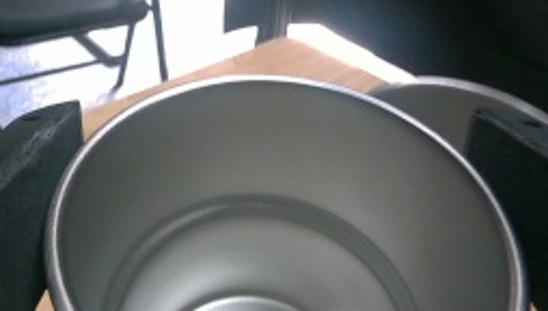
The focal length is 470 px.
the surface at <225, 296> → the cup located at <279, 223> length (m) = 0.022
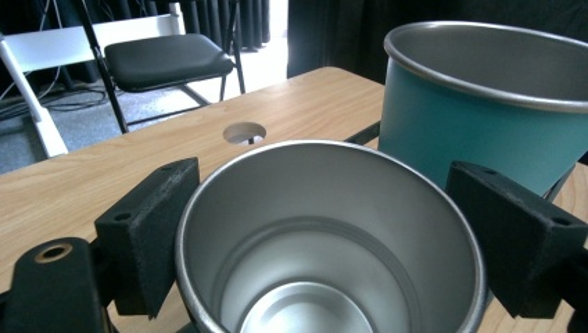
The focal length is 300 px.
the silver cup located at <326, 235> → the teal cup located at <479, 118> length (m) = 0.064
